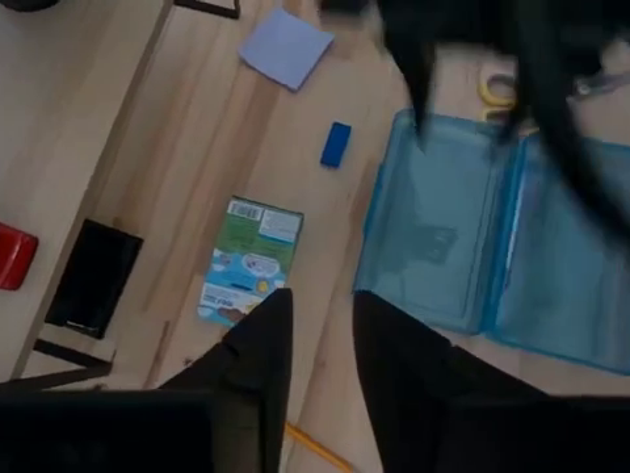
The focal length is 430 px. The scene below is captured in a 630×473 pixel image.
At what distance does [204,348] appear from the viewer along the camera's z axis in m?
0.392

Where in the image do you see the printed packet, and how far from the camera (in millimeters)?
(250, 258), 385 millimeters

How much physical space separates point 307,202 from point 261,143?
79 mm

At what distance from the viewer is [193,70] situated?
0.454m

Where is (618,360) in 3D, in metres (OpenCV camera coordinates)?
(0.281, 0.115, 0.406)

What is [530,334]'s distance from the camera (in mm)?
409

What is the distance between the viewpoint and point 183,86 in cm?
45.0

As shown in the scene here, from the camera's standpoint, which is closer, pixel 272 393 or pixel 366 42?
pixel 272 393

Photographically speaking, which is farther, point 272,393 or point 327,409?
point 327,409

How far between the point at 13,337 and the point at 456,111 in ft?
1.438

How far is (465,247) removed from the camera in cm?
42.5

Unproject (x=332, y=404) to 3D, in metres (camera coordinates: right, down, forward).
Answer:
(0.016, 0.153, 0.388)

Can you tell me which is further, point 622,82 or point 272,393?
point 622,82

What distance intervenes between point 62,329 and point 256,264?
0.198m

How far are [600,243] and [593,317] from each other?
2.89 inches

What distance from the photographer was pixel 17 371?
0.249 m

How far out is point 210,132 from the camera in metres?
0.440

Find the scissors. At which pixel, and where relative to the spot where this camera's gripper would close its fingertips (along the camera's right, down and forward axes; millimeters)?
(500,87), offset (193, -179, 354)

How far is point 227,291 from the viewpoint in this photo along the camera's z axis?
0.378 m
